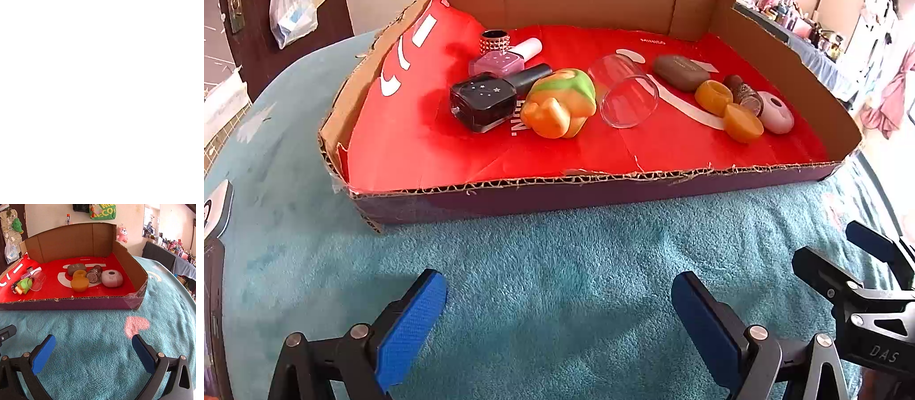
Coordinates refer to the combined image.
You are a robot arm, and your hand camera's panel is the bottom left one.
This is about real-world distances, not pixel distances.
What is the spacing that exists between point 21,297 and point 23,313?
0.061 meters

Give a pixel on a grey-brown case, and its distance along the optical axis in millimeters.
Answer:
[76, 268], 219 millimeters

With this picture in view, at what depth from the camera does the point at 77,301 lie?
0.396ft

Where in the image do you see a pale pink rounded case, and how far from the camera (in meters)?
[112,278], 0.179 meters

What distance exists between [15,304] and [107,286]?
18.4 centimetres

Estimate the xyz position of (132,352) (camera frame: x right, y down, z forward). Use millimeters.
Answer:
(48, 67, 106)

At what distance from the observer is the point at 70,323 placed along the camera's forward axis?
0.446ft

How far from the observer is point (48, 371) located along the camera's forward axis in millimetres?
82

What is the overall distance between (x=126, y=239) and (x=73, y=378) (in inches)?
57.75

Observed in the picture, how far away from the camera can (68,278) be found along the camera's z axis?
0.219 meters

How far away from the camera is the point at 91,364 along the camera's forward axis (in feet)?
0.311

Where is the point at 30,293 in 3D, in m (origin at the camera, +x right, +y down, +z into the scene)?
(-0.163, -0.023, 0.180)

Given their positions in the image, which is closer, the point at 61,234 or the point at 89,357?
the point at 89,357

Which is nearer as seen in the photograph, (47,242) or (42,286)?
(42,286)

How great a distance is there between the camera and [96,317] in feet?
0.476

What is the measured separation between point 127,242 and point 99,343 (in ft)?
4.790

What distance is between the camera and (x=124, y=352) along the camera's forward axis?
0.107m

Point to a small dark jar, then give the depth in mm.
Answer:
(94, 274), 186 mm

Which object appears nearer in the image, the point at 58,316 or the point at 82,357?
the point at 82,357

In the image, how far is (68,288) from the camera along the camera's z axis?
190 mm
